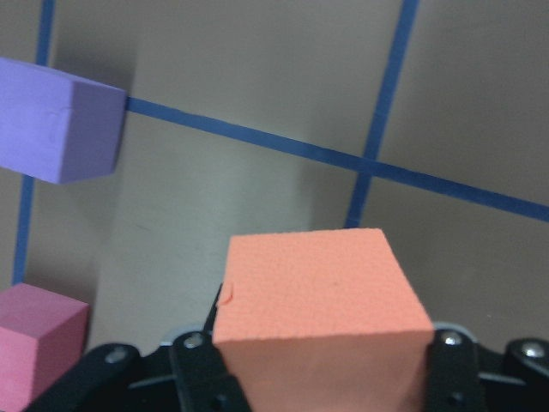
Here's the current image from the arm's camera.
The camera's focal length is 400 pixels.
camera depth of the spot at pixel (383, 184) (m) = 0.26
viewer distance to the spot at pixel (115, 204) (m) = 0.29
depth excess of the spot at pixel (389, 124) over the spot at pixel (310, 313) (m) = 0.14
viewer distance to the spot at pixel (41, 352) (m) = 0.27
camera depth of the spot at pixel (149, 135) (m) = 0.28
